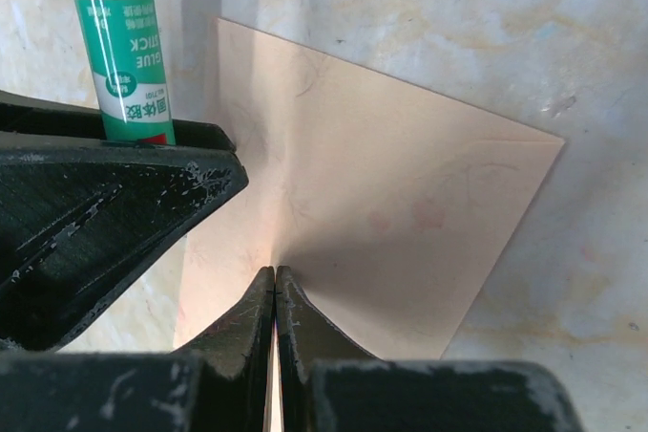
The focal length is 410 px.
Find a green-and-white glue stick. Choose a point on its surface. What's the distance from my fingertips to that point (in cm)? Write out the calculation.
Where the fingertips would meet: pixel (276, 275), depth ≈ 14.9 cm
Green-and-white glue stick: pixel (114, 7), depth ≈ 9.8 cm
Ahead = object depth - fingertip depth = 9.8 - 14.9 = -5.1 cm
Right of the fingertips ≈ -3.7 cm
Down from the fingertips ≈ -7.1 cm
Straight-line distance = √(ahead² + right² + down²) = √((-5.1)² + (-3.7)² + (-7.1)²) = 9.5 cm
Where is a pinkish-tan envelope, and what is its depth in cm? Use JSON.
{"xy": [395, 174], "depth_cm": 11.3}
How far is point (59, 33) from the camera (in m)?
0.210
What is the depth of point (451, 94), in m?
0.098
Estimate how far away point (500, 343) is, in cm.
10.8
